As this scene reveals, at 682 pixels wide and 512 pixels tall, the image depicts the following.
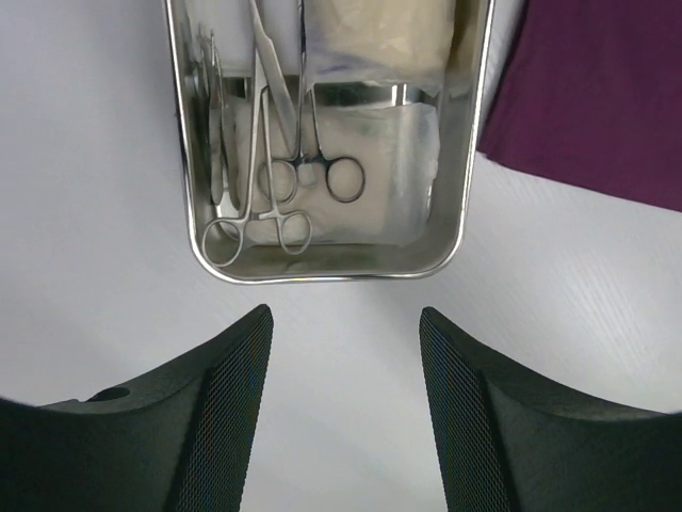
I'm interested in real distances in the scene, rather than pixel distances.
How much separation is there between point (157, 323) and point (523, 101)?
29.1cm

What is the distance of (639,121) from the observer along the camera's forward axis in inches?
11.03

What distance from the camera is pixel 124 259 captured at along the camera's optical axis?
0.907ft

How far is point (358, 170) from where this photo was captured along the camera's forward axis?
246 mm

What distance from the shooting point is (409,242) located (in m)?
0.271

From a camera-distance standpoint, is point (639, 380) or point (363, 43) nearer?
point (363, 43)

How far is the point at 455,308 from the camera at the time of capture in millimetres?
324

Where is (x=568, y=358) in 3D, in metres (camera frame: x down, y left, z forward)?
(0.087, -0.192, 0.360)

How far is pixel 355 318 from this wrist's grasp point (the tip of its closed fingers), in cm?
16.9

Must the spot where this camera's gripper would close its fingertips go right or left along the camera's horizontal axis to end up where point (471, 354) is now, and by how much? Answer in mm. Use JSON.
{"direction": "right", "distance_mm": 31}

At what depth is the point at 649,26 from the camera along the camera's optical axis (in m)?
0.256

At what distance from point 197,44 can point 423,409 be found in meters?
0.318

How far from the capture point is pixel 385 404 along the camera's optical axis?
0.355 metres

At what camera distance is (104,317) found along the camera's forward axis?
0.291m

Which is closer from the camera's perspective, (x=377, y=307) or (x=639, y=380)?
(x=377, y=307)

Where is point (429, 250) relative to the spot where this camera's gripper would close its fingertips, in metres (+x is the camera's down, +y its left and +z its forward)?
(-0.026, -0.053, 0.114)

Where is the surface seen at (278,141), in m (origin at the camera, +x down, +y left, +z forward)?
(-0.066, 0.039, 0.234)

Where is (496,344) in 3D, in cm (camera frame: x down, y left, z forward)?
(7.0, -12.2, 34.3)

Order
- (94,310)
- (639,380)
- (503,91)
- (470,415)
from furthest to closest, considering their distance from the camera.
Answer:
(639,380), (94,310), (503,91), (470,415)

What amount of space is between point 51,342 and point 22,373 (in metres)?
0.036

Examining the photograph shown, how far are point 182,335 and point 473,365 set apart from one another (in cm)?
26.1

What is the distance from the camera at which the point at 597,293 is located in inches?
13.19

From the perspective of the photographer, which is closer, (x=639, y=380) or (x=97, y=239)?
(x=97, y=239)

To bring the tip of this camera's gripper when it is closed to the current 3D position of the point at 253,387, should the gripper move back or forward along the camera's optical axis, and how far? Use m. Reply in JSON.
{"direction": "back", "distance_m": 0.029}

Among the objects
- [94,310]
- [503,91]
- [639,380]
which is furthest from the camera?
[639,380]

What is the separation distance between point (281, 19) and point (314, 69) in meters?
0.028

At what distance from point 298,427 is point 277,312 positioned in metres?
0.115
